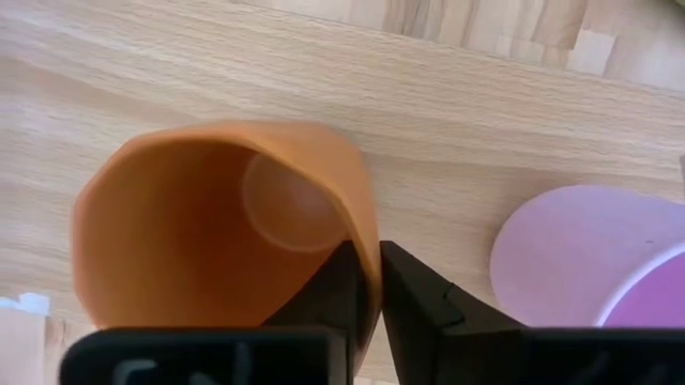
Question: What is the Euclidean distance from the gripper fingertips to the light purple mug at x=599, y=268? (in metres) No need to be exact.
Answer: ~0.07m.

